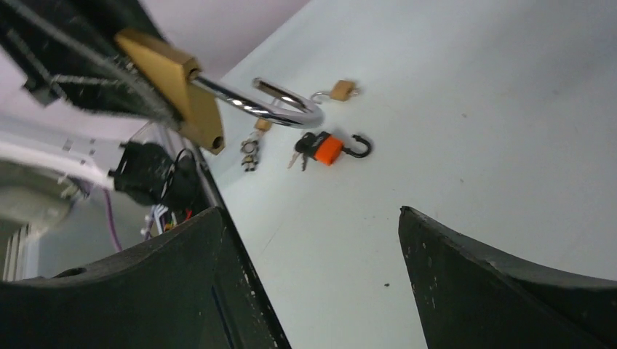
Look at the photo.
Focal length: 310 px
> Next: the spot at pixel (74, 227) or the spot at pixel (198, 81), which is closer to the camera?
the spot at pixel (198, 81)
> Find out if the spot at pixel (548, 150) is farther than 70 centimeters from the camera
no
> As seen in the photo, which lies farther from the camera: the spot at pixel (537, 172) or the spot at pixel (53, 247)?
the spot at pixel (53, 247)
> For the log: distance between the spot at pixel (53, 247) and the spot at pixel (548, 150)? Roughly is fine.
96 centimeters
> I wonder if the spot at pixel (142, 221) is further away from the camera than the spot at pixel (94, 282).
yes
